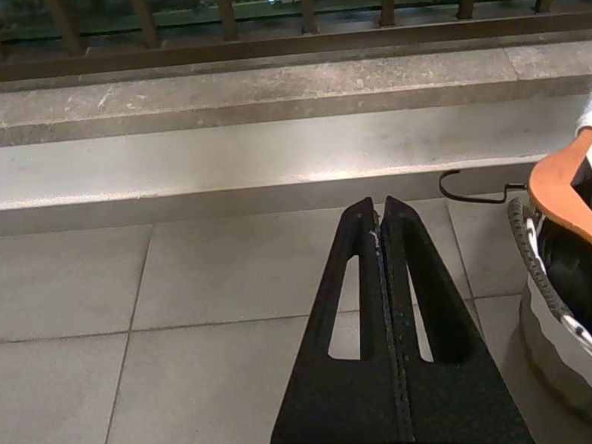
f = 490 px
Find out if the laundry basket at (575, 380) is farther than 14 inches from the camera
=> yep
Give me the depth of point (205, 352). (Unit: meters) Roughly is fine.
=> 0.79 meters
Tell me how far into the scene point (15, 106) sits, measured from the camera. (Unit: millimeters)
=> 822 millimeters
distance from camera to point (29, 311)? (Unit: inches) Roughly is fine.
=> 35 inches
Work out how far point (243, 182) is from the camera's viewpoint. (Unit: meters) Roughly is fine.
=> 0.93 meters
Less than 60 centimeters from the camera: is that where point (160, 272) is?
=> nope
